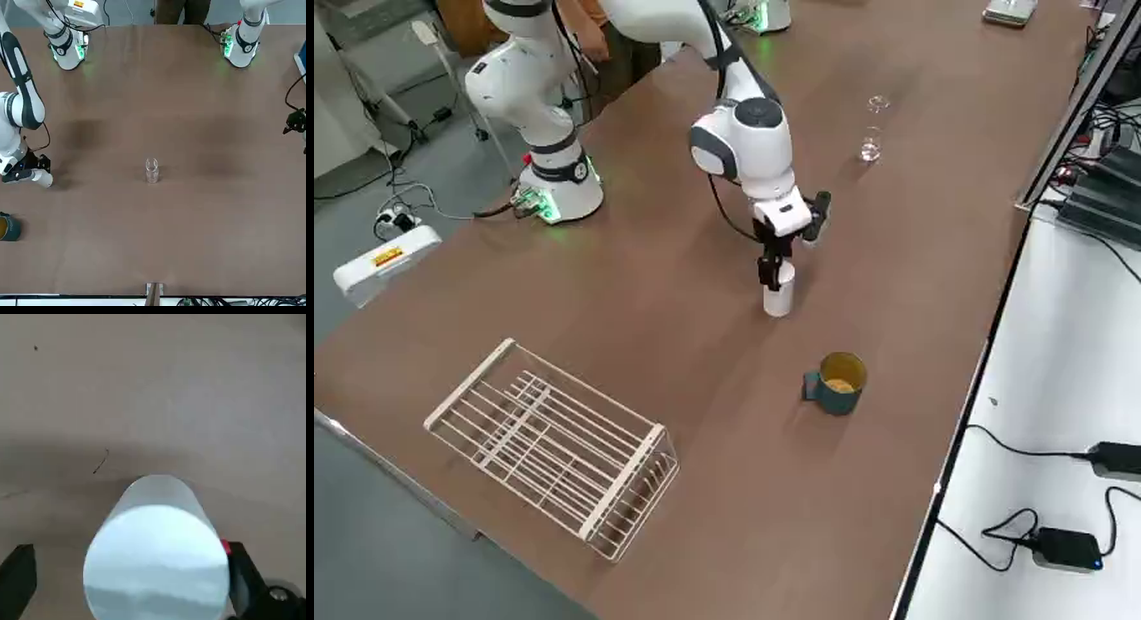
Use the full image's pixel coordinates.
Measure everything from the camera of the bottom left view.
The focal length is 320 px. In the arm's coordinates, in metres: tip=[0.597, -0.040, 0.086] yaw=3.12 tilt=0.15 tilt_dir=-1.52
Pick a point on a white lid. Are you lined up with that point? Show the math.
White lid: pixel (156, 560)
Where the gripper would land: (133, 545)
Offset right in the image ≈ 0.012 m
Offset up in the image ≈ 0.004 m
Image right, in the arm's axes = (cos(yaw), sin(yaw)) = (cos(3.12), sin(3.12)) = (-1.000, 0.022)
Image up, in the arm's axes = (-sin(yaw), cos(yaw)) = (-0.022, -1.000)
Move = offset right × image right + offset up × image up = 0.012 × (-1.000, 0.022) + 0.004 × (-0.022, -1.000) = (-0.012, -0.004) m
Target = tip + move = (0.597, -0.040) + (-0.012, -0.004) = (0.585, -0.044) m
Length of the move = √((-0.012)² + (-0.004)²) = 0.013 m
Lined up (within 0.02 m)? 0.013 < 0.02, so yes
